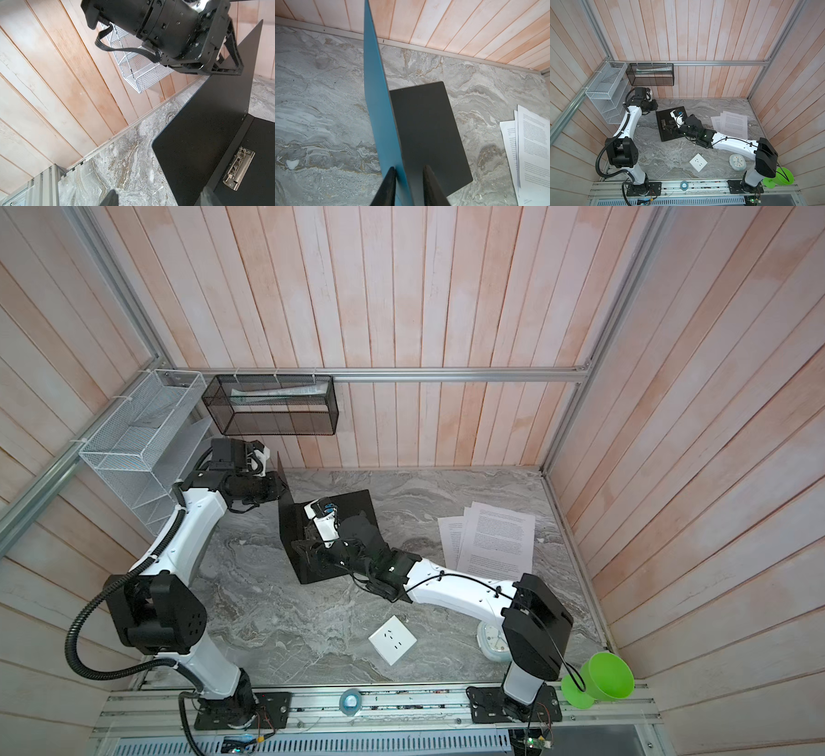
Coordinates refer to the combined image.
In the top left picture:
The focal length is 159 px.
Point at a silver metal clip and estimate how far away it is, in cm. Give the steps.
Location: (239, 168)
Endpoints: (228, 187), (247, 149)
Span in the image = sqrt((247 - 228)^2 + (187 - 149)^2) = 42 px
Physical span: about 9.8 cm
Distance = focal length * physical span / span in the image = 159 * 9.8 / 42 = 37.1 cm
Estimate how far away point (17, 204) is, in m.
0.465
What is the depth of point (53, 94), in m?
0.460
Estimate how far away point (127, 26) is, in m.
0.162
